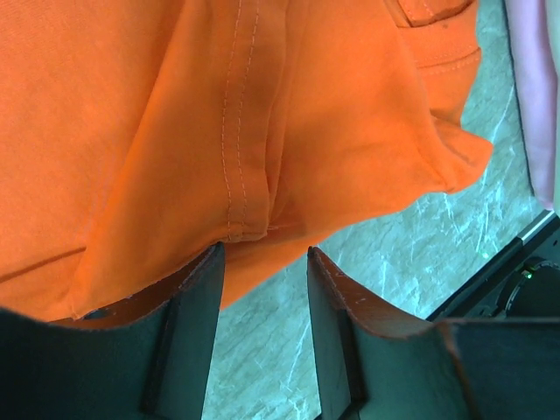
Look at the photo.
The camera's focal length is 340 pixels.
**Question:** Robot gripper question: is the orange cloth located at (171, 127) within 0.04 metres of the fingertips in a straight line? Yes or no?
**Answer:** No.

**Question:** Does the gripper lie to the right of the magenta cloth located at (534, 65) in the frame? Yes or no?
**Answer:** No.

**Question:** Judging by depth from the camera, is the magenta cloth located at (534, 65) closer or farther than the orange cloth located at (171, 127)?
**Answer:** farther

